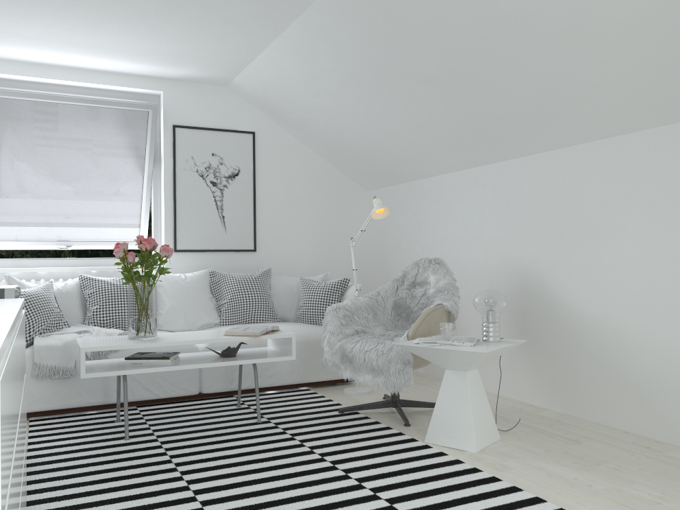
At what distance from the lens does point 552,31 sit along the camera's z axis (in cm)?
291

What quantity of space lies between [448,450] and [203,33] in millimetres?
3052

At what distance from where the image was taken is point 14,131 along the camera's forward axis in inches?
183

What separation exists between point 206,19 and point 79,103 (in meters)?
1.49

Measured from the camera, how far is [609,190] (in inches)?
135

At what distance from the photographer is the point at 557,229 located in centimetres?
376

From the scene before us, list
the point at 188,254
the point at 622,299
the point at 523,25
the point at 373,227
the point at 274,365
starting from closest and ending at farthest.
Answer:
the point at 523,25 < the point at 622,299 < the point at 274,365 < the point at 188,254 < the point at 373,227

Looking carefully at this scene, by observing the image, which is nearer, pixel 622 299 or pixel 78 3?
pixel 622 299

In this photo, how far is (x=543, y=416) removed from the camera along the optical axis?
366 cm

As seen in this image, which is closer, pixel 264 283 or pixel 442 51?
pixel 442 51

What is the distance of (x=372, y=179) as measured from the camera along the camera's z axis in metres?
5.63

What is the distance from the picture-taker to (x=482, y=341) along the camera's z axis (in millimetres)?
3218

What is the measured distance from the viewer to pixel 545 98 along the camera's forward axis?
338 centimetres

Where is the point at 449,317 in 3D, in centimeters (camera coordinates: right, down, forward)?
(73, 41, 405)

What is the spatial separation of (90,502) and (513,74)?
291 cm

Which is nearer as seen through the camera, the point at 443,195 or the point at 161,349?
the point at 161,349

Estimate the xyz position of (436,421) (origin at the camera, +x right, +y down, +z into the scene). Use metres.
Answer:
(0.50, 0.86, 3.14)

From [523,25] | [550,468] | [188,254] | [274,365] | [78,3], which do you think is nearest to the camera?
[550,468]

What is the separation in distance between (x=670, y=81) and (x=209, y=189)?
11.8 feet

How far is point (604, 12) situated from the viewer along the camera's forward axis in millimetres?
2664

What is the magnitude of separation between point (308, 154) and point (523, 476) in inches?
147

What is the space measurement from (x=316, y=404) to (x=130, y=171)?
2597 millimetres

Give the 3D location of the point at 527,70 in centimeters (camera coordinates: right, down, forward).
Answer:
(100, -98, 324)
